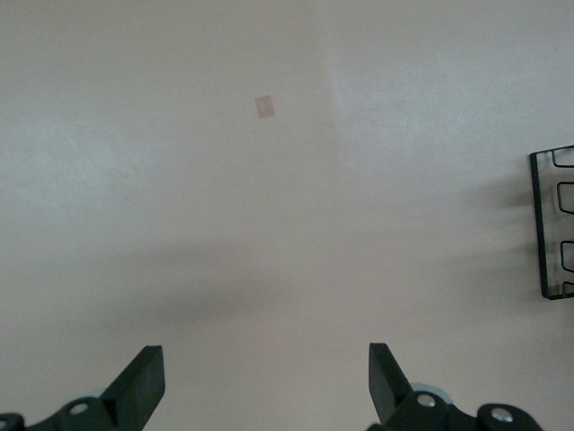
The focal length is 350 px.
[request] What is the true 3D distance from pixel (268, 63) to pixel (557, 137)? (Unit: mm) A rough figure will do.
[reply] 436 millimetres.
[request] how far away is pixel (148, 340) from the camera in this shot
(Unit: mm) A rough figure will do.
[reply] 559 millimetres.
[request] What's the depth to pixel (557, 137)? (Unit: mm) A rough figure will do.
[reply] 505 millimetres.
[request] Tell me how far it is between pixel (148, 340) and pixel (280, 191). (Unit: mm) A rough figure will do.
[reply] 322 millimetres.
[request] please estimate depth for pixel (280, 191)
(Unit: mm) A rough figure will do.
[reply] 524 millimetres.
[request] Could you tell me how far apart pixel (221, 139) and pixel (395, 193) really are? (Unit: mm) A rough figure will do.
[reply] 273 millimetres.
